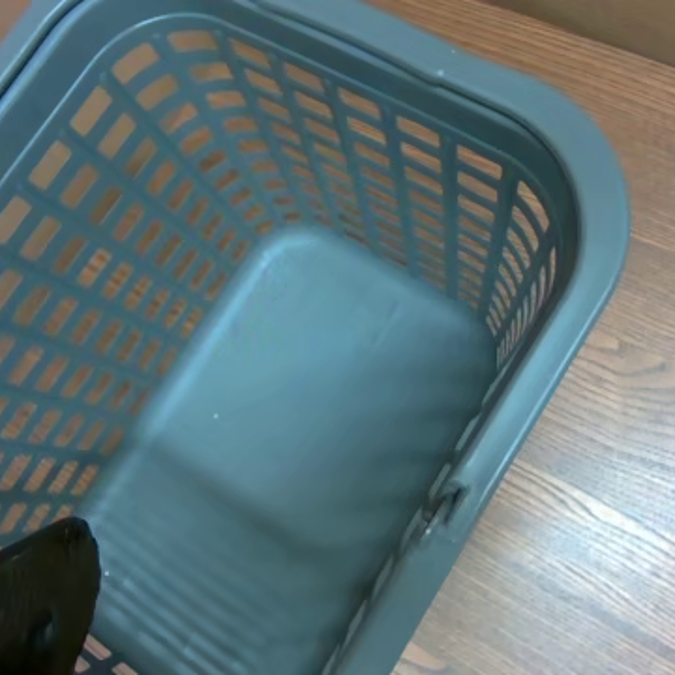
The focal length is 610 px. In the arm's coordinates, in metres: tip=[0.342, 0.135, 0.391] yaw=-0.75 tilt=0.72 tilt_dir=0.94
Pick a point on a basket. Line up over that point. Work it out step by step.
Basket: pixel (171, 132)
Going straight down, the gripper lands at: (440, 524)
Gap right in the image ~ -0.162 m
Gap up in the image ~ 0.217 m
Image right, in the arm's axes = (cos(yaw), sin(yaw)) = (cos(-0.75), sin(-0.75)) = (0.732, -0.682)
Image up, in the arm's axes = (-sin(yaw), cos(yaw)) = (0.682, 0.732)
Move = gap right * image right + gap up * image up = -0.162 * (0.732, -0.682) + 0.217 * (0.682, 0.732) = (0.029, 0.269) m
Target = tip + move = (0.342, 0.135) + (0.029, 0.269) = (0.371, 0.404) m
Length of the move = sqrt(0.029**2 + 0.269**2) = 0.271 m
Lined up before the move (within 0.02 m)? 0.271 >= 0.02, so no
